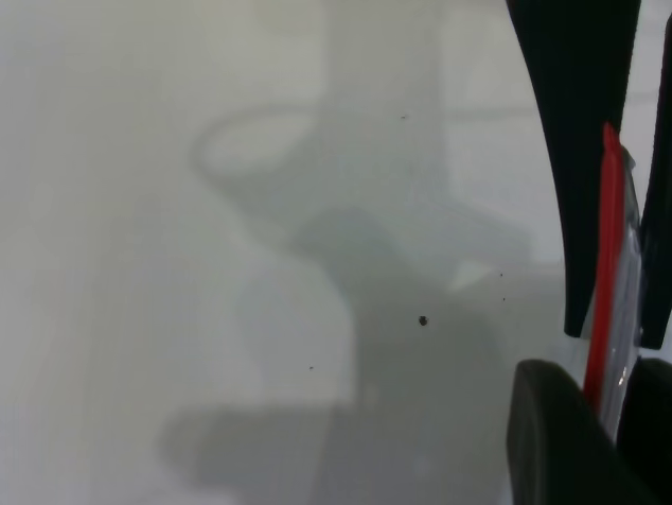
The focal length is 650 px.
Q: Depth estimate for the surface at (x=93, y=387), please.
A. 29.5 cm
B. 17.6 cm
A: A. 29.5 cm
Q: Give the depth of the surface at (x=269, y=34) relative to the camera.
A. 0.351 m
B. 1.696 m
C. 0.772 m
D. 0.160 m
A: A. 0.351 m
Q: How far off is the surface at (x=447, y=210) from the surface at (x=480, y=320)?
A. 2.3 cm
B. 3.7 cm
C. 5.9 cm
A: C. 5.9 cm
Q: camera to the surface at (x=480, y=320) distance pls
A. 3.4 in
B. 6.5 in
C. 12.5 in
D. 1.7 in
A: C. 12.5 in
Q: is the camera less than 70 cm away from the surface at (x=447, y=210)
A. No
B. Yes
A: B. Yes
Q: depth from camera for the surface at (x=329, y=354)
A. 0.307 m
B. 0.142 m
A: A. 0.307 m
